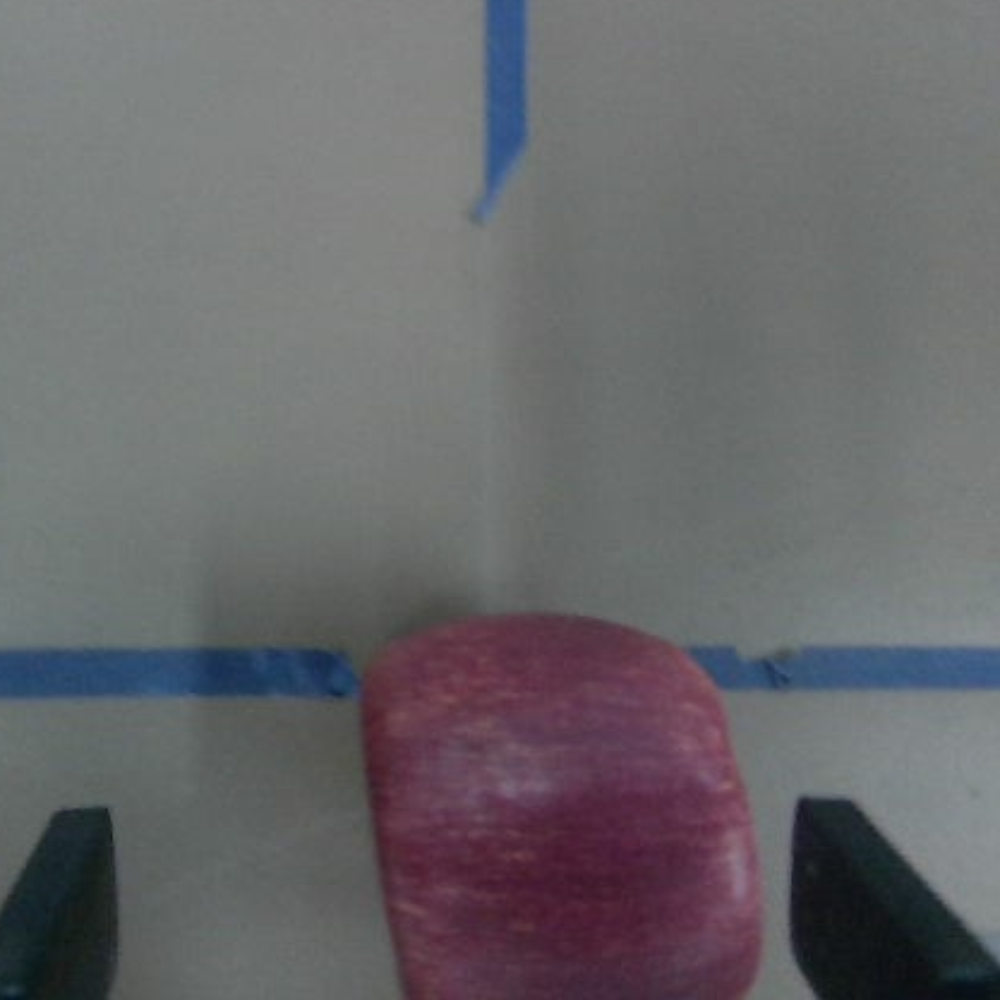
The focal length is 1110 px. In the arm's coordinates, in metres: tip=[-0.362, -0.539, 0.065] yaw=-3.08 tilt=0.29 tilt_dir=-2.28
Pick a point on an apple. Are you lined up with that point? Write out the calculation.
Apple: pixel (562, 821)
Where the gripper would land: (396, 782)
Error right in the image: about 0.025 m
Error up in the image: about -0.005 m
Image right, in the arm's axes = (cos(yaw), sin(yaw)) = (cos(-3.08), sin(-3.08)) = (-0.998, -0.062)
Image up, in the arm's axes = (-sin(yaw), cos(yaw)) = (0.062, -0.998)
Move = error right * image right + error up * image up = 0.025 * (-0.998, -0.062) + (-0.005) * (0.062, -0.998) = (-0.025, 0.003) m
Target = tip + move = (-0.362, -0.539) + (-0.025, 0.003) = (-0.387, -0.536) m
Length of the move = sqrt((-0.025)^2 + 0.003^2) = 0.025 m
Lined up (within 0.02 m)? 0.025 >= 0.02, so no
